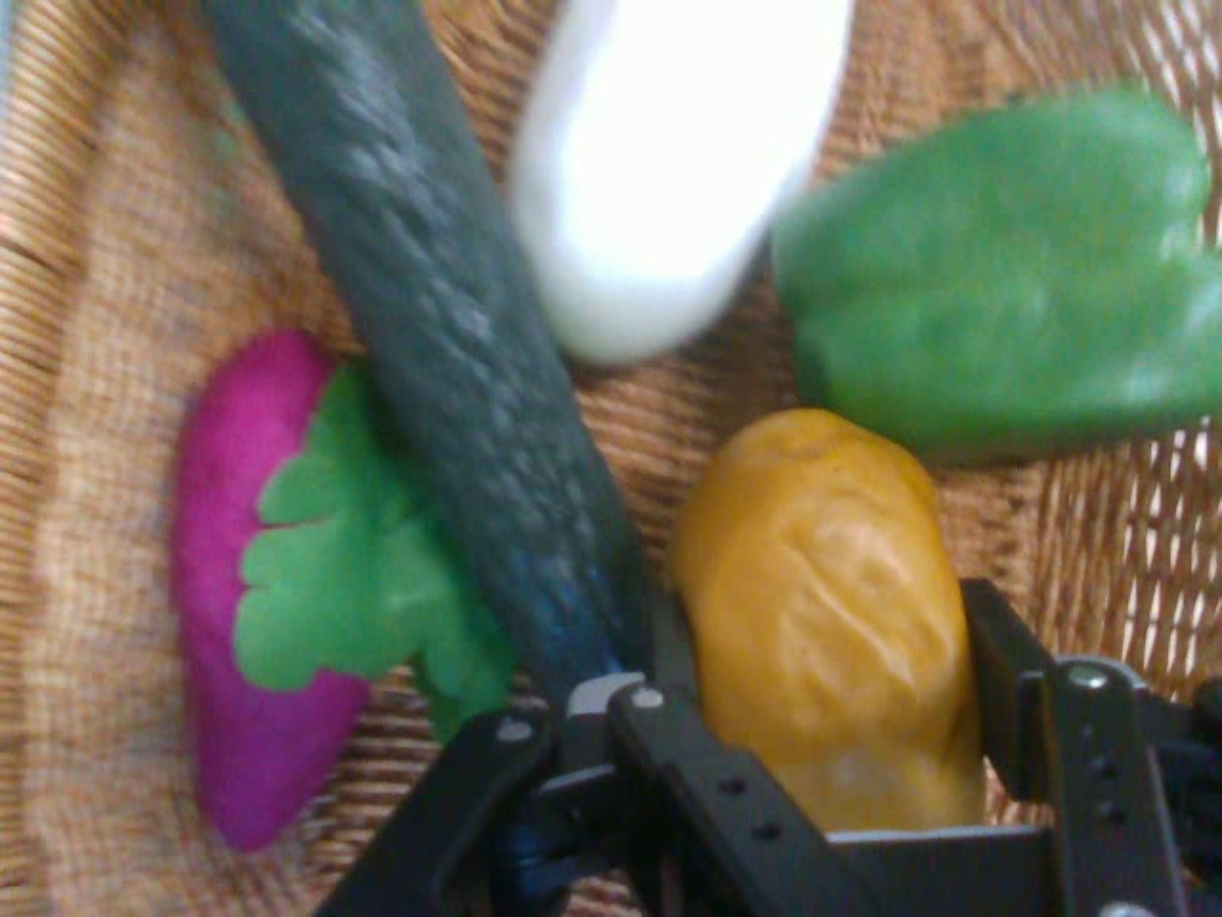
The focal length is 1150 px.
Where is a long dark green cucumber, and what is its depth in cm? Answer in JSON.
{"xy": [447, 363], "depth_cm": 19.8}
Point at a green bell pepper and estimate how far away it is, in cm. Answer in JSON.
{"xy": [1001, 287], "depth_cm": 19.4}
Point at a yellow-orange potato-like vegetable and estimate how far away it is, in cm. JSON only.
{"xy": [827, 608], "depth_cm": 15.8}
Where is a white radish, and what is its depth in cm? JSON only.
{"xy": [659, 153], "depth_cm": 22.3}
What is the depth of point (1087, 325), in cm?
18.7
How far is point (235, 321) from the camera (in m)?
0.258
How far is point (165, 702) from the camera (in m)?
0.260
